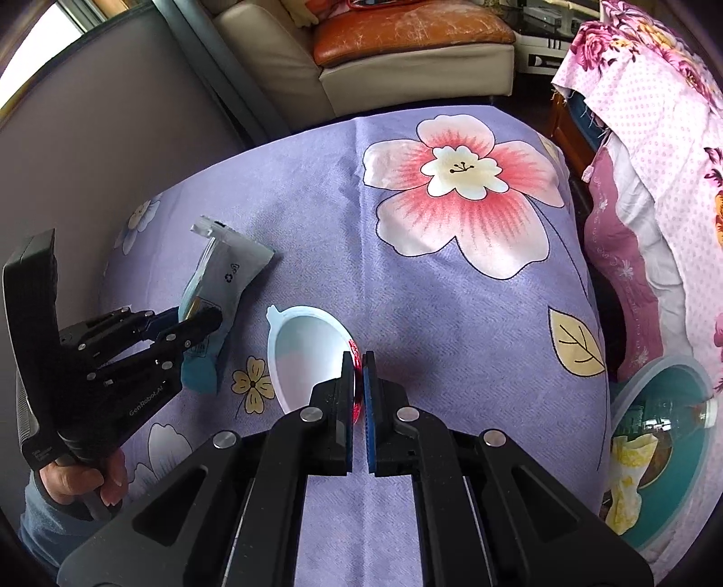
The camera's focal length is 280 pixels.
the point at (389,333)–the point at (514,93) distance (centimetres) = 117.3
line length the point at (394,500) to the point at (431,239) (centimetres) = 16.4
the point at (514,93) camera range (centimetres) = 75.7
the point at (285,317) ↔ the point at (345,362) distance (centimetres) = 3.5
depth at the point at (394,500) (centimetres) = 12.8
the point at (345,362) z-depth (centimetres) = 11.1
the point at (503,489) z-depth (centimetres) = 4.6
